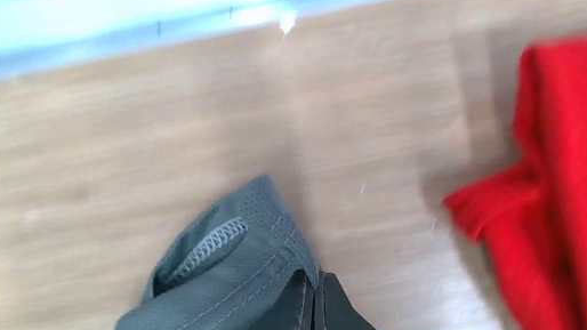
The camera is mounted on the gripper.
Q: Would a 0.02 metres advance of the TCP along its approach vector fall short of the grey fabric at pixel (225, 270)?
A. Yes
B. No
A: B. No
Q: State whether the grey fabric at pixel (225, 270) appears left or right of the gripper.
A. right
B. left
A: B. left
